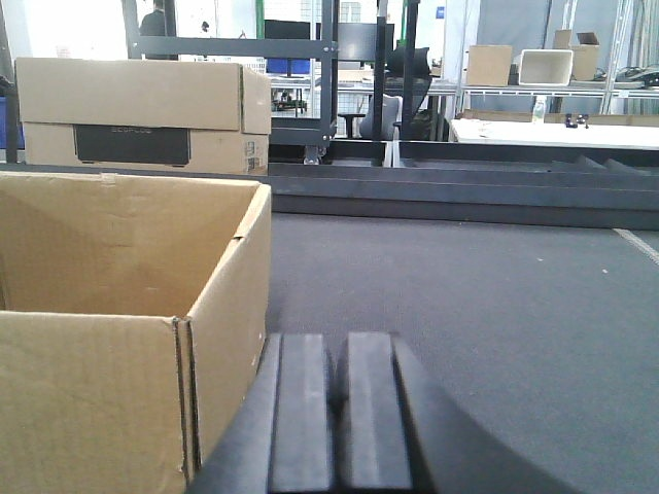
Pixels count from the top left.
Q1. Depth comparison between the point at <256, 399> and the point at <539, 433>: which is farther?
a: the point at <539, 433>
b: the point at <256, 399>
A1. a

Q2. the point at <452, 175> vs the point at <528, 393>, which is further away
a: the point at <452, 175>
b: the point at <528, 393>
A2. a

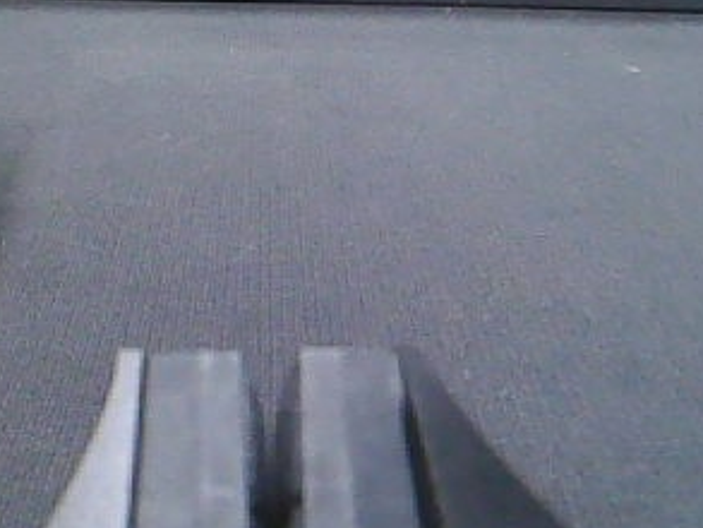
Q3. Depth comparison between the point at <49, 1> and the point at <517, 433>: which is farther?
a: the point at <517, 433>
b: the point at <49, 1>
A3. b

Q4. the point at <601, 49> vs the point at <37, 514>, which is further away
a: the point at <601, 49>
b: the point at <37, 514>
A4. a

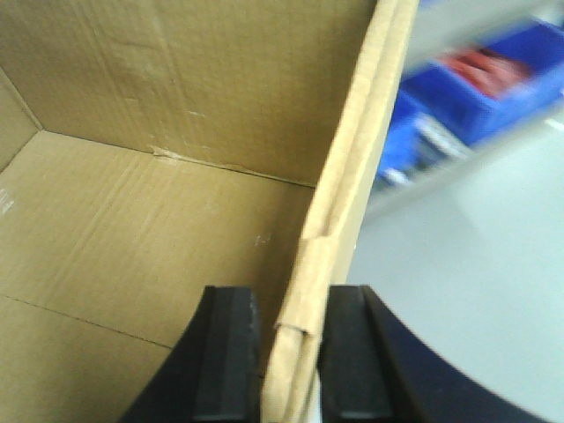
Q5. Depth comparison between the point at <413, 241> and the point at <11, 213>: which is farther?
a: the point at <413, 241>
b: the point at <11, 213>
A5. a

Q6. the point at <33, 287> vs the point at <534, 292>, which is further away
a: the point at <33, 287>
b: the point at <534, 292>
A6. b

